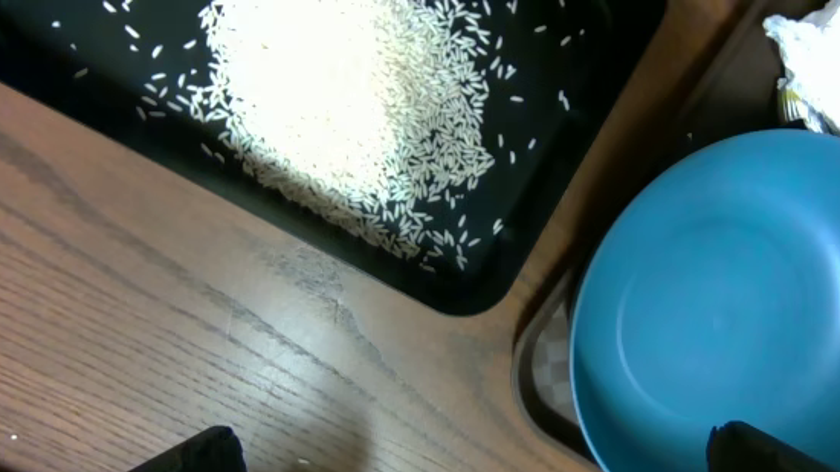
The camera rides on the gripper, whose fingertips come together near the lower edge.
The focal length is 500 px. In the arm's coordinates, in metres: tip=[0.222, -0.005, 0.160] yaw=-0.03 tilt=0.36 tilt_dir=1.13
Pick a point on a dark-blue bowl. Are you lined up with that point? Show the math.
Dark-blue bowl: at (765, 313)
Spot straight below the gripper: (427, 313)
Error right in the picture: about 0.195 m
Error up in the picture: about -0.011 m
Picture right, in the arm's axes = (cos(yaw), sin(yaw)) = (cos(-0.03), sin(-0.03)) = (1.000, -0.030)
Picture up, in the arm's axes = (-sin(yaw), cos(yaw)) = (0.030, 1.000)
Move = error right * picture right + error up * picture up = 0.195 * (1.000, -0.030) + (-0.011) * (0.030, 1.000) = (0.195, -0.017) m
Target = tip + move = (0.222, -0.005) + (0.195, -0.017) = (0.417, -0.022) m
Length of the move = sqrt(0.195^2 + (-0.017)^2) = 0.196 m
Lined up (within 0.02 m)? 0.196 >= 0.02, so no
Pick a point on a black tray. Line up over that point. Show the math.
Black tray: at (29, 58)
Spot straight below the gripper: (427, 313)
Error right in the picture: about -0.175 m
Error up in the picture: about 0.112 m
Picture right, in the arm's axes = (cos(yaw), sin(yaw)) = (cos(-0.03), sin(-0.03)) = (1.000, -0.030)
Picture up, in the arm's axes = (-sin(yaw), cos(yaw)) = (0.030, 1.000)
Move = error right * picture right + error up * picture up = -0.175 * (1.000, -0.030) + 0.112 * (0.030, 1.000) = (-0.172, 0.117) m
Target = tip + move = (0.222, -0.005) + (-0.172, 0.117) = (0.050, 0.112) m
Length of the move = sqrt((-0.172)^2 + 0.117^2) = 0.208 m
Already lined up (within 0.02 m)? 0.208 >= 0.02, so no
